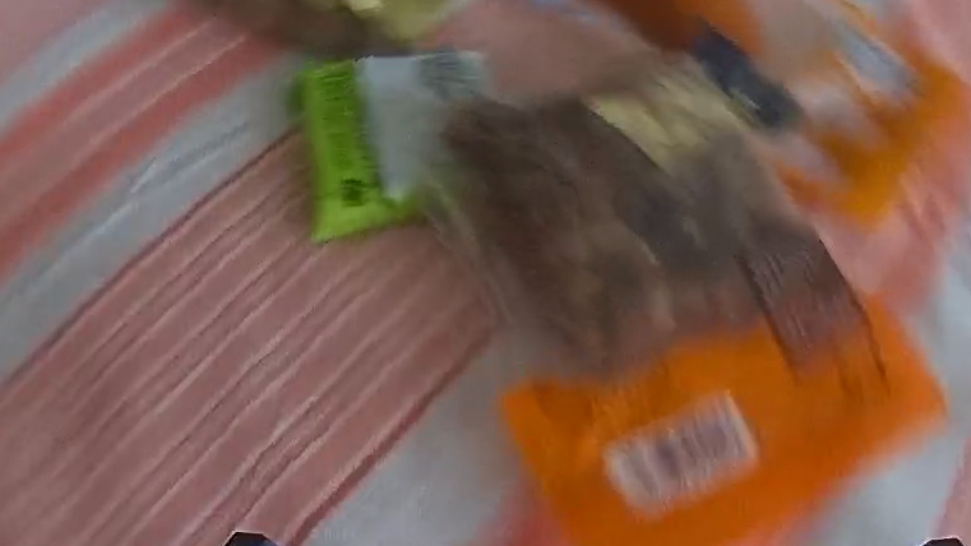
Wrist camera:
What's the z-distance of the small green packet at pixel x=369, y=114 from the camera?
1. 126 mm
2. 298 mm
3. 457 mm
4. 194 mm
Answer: 4
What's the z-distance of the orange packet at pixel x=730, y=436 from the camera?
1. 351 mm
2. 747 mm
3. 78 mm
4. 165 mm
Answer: 4
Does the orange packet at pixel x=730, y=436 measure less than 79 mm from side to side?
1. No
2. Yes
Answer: 2
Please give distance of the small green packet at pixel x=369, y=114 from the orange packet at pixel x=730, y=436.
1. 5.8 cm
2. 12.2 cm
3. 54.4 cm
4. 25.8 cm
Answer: 2
